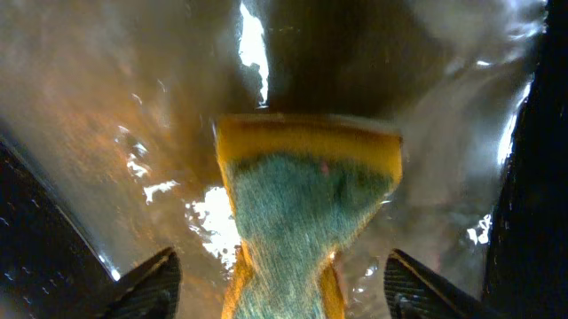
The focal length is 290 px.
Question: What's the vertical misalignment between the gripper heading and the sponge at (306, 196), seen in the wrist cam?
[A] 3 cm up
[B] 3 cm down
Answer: A

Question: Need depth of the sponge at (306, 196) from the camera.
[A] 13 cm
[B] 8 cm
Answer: B

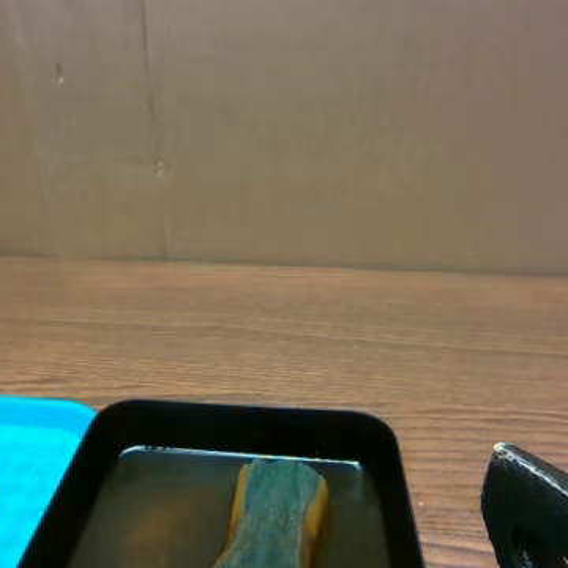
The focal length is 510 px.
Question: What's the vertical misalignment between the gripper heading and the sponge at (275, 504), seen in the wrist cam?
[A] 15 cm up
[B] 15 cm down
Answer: B

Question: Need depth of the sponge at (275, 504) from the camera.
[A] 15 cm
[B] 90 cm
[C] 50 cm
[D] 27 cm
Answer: D

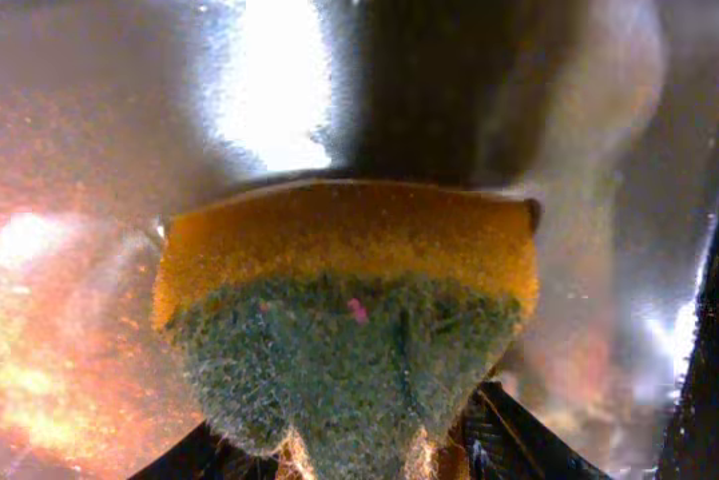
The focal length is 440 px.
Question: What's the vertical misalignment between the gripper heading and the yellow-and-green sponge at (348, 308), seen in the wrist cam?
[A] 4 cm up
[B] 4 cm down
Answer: A

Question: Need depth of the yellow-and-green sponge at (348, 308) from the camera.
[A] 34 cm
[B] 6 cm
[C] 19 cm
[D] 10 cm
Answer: B

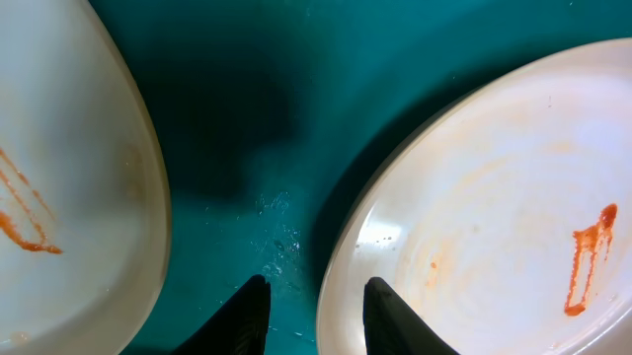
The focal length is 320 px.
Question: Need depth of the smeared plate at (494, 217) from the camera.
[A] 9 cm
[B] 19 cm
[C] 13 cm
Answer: C

